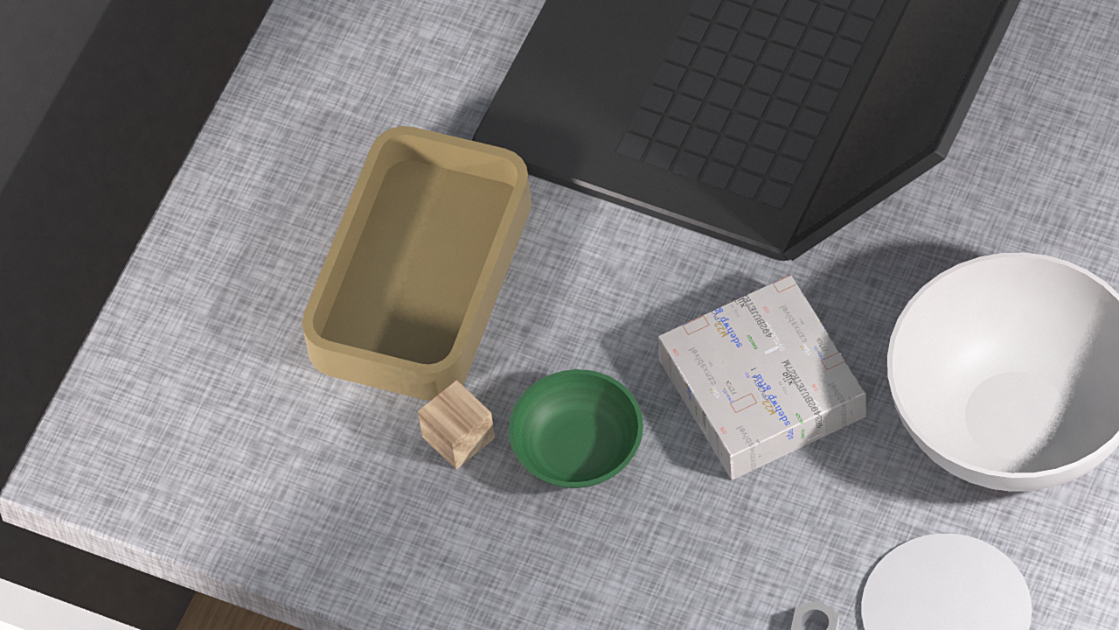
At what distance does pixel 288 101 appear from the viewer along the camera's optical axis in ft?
9.518

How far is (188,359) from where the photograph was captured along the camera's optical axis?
2.808 m

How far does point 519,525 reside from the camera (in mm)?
2734

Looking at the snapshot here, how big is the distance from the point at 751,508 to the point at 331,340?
281 millimetres

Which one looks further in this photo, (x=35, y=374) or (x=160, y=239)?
(x=35, y=374)

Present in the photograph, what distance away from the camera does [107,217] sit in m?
3.138

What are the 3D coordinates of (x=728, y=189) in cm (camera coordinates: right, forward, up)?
(10.4, 283.2, 7.7)

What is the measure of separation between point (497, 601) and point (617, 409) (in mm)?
141

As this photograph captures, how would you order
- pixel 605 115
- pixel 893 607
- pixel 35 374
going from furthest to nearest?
pixel 35 374 > pixel 605 115 > pixel 893 607

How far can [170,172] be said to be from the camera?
3225 millimetres

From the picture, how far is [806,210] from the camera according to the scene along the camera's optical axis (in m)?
2.815

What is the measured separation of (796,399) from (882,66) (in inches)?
9.62

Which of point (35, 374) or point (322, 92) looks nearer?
point (322, 92)

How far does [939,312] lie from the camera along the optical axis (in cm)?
274.5

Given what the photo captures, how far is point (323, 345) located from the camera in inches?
109.00

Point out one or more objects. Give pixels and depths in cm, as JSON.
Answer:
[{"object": "box", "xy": [761, 376], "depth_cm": 274.1}, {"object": "block", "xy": [456, 424], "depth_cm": 273.6}]

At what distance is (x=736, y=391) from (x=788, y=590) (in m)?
0.125

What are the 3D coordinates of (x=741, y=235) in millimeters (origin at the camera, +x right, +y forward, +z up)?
(111, 2814, 48)
